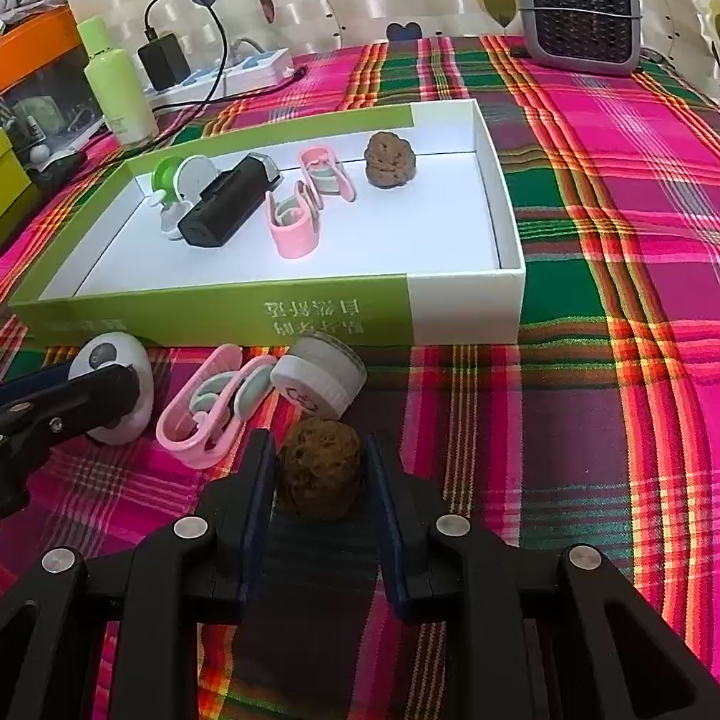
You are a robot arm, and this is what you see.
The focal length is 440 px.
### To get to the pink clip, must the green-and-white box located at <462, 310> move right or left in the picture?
left

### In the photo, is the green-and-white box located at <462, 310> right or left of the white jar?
right

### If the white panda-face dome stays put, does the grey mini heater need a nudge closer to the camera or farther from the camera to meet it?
closer

